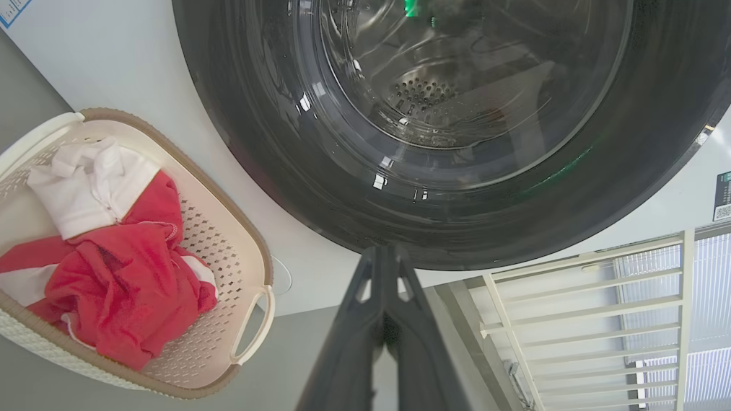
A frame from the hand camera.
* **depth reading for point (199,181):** 451 mm
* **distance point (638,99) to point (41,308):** 572 mm
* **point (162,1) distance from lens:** 342 mm
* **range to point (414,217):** 407 mm
